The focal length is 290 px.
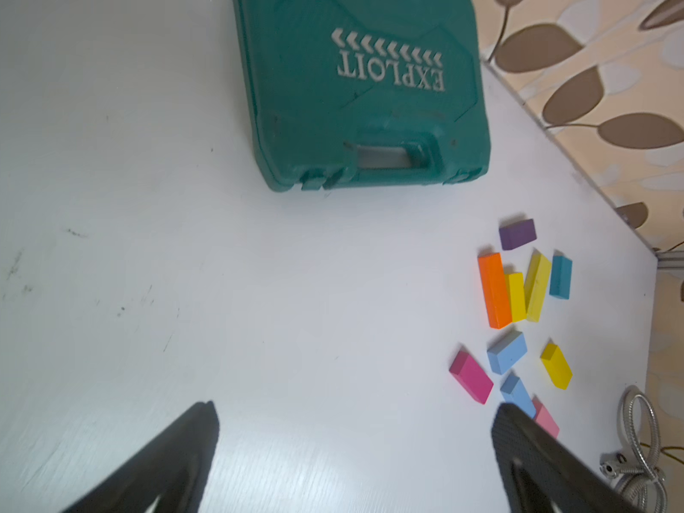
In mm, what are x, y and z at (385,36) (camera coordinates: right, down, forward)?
(39, -181, 249)

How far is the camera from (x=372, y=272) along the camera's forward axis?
11.62 inches

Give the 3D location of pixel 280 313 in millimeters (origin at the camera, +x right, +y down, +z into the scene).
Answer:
(-53, 47, 254)

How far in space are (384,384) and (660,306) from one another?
0.787 metres

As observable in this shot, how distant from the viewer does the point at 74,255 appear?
0.654 ft

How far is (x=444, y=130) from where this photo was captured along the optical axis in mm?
273

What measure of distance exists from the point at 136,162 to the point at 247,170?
7.6 centimetres

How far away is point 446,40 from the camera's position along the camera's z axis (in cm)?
28.0

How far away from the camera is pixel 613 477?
0.469 metres

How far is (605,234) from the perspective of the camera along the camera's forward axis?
20.36 inches

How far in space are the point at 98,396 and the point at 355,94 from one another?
27.8 cm

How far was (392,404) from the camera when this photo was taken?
0.299 metres

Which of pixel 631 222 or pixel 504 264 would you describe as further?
pixel 631 222

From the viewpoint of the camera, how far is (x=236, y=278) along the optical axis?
240 mm

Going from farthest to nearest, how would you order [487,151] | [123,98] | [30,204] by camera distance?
1. [487,151]
2. [123,98]
3. [30,204]

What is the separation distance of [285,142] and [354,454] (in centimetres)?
27.1

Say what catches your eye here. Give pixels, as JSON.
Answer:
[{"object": "pink block", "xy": [546, 422]}]

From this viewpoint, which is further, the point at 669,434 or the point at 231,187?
the point at 669,434
